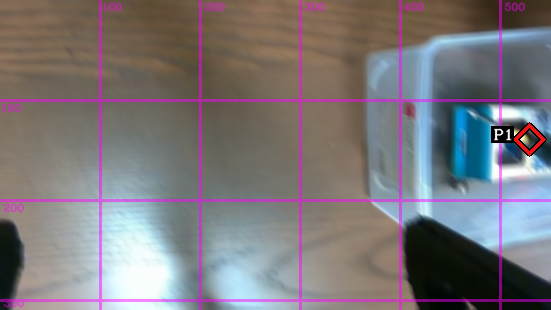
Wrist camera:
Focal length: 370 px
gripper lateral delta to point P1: 31.5 centimeters right
